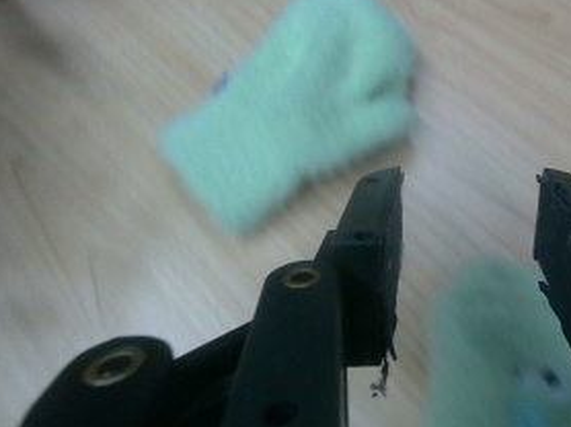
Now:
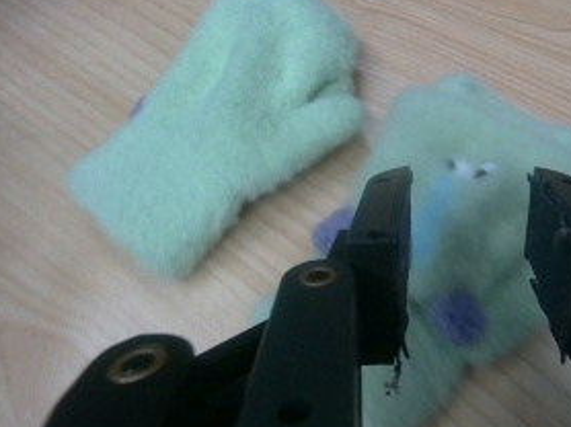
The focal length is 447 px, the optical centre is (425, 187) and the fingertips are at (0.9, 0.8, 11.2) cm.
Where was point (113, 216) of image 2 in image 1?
[195, 174]
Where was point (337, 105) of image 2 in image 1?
[393, 107]
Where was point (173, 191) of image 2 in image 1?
[248, 162]
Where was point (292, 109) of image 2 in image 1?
[355, 106]
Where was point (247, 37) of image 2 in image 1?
[324, 37]
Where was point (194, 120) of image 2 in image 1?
[271, 103]
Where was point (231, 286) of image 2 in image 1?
[284, 250]
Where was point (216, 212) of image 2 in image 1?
[282, 186]
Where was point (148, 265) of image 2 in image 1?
[222, 221]
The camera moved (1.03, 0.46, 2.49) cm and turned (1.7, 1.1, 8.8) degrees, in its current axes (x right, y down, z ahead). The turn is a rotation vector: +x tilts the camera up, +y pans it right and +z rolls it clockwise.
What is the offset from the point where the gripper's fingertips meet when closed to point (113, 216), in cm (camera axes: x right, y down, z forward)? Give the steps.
Same point in image 1: (195, 174)
Lens distortion: small
Corrected for the turn = (195, 174) rotated by (-1.7, -1.1, -8.8) degrees = (186, 224)
Disparity in x = 186 - 113 = 73 px
Pixels from centre = 186 - 425 = -239 px
Depth = (focal length · move right - pixels from centre · move ahead) / disparity = (447 · 1.03 - (-239) · 2.49) / 73 = (460.41 - (-595.11)) / 73 = 1055.52 / 73 = 14.5 cm
Right of the camera = (x - centre x) · depth / focal length = (113 - 425) · 14.5 / 447 = -10.1 cm
Down from the camera = (y - centre y) · depth / focal length = (216 - 187) · 14.5 / 447 = 0.9 cm
Offset = (right, down, depth) - fingertips = (-10.1, 0.9, 14.5) - (0.9, 0.8, 11.2) = (-11.0, 0.1, 3.3) cm
Between the fingers? no
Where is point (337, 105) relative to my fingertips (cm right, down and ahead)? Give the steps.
Same point in image 1: (393, 107)
Lens distortion: small
Corrected for the turn = (393, 107) rotated by (-1.7, -1.1, -8.8) degrees = (374, 127)
Disparity in x = 374 - 337 = 37 px
Pixels from centre = 374 - 425 = -51 px
Depth = (focal length · move right - pixels from centre · move ahead) / disparity = (447 · 1.03 - (-51) · 2.49) / 37 = (460.41 - (-126.99)) / 37 = 587.4 / 37 = 15.9 cm
Right of the camera = (x - centre x) · depth / focal length = (337 - 425) · 15.9 / 447 = -3.1 cm
Down from the camera = (y - centre y) · depth / focal length = (105 - 187) · 15.9 / 447 = -2.9 cm
Offset = (right, down, depth) - fingertips = (-3.1, -2.9, 15.9) - (0.9, 0.8, 11.2) = (-4.0, -3.7, 4.7) cm
Between the fingers? no
